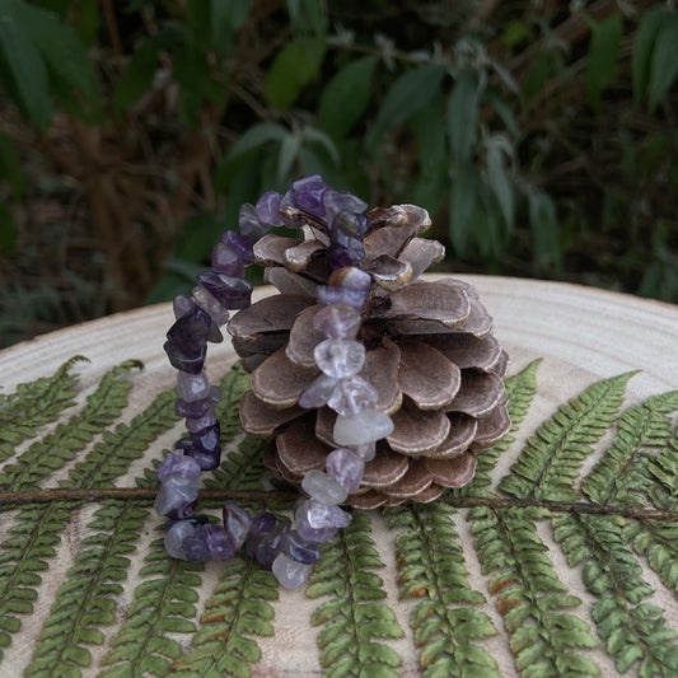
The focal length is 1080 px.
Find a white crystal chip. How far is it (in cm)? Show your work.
Position in the image: (361, 428)
Edges: (332, 434), (392, 421)
Apparent span = √((392 − 332)² + (434 − 421)²) = 61 px
Actual span ≈ 1.0 cm
Depth = focal length × actual span ÷ apparent span = 1080 × 1.0 ÷ 61 = 17.7 cm
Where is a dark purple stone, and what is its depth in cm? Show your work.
Position in the image: (188, 341)
Edges: (182, 370), (196, 305)
Apparent span = √((196 − 182)² + (370 − 305)²) = 66 px
Actual span ≈ 1.2 cm
Depth = focal length × actual span ÷ apparent span = 1080 × 1.2 ÷ 66 = 19.6 cm
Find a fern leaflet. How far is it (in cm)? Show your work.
Position in the image: (440, 593)
Edges: (414, 505), (466, 674)
Apparent span = √((466 − 414)² + (674 − 505)²) = 177 px
Actual span ≈ 3.0 cm
Depth = focal length × actual span ÷ apparent span = 1080 × 3.0 ÷ 177 = 18.3 cm
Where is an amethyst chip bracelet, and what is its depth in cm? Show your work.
Position in the image: (323, 389)
Edges: (247, 553), (312, 176)
Apparent span = √((312 − 247)² + (553 − 176)²) = 383 px
Actual span ≈ 6.7 cm
Depth = focal length × actual span ÷ apparent span = 1080 × 6.7 ÷ 383 = 18.9 cm
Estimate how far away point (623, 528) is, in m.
0.193
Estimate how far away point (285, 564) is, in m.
0.186
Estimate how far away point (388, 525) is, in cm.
20.0
